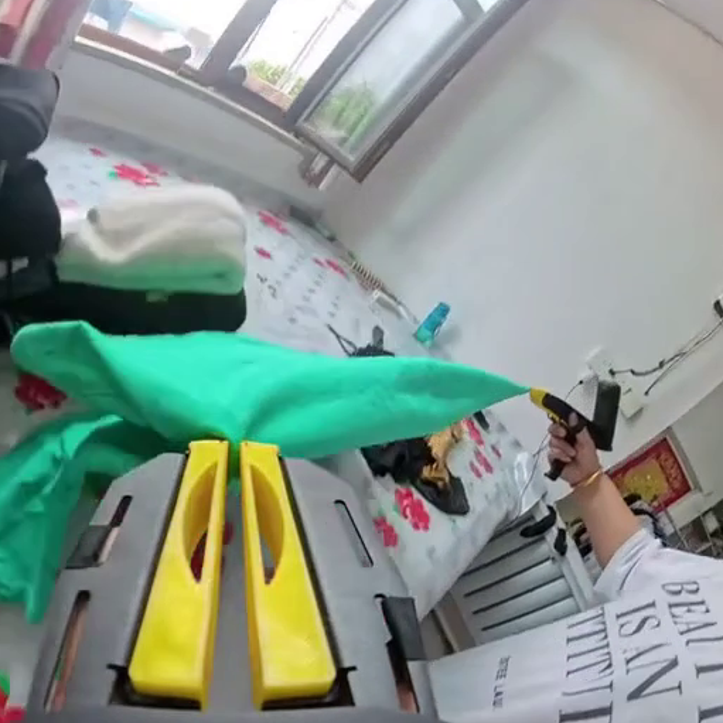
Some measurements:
Query: Work out how far the surface at (394,239) is from the camera's viewpoint. (in millimeters) Reply in plain English.
Result: From the lens, the surface at (394,239) is about 2438 mm away.
Query: Which lies at a shorter distance from the camera: the surface at (36,198) or the surface at (304,239)? Reply in plain English.
Result: Of the two, the surface at (36,198) and the surface at (304,239), the one nearest the camera is the surface at (36,198).
Query: I want to know how far the surface at (109,190) is from the camera. (in millimeters) Reply in plain English.
Result: The surface at (109,190) is at a depth of 1074 mm.
Query: More than 4000 mm between the camera and the surface at (351,307)? True or false?
Result: false
Query: distance from the surface at (166,256) to the surface at (351,307) (millimeters)? Reply in plain English.
Result: The surface at (351,307) lies at a distance from the surface at (166,256) of about 1364 mm.
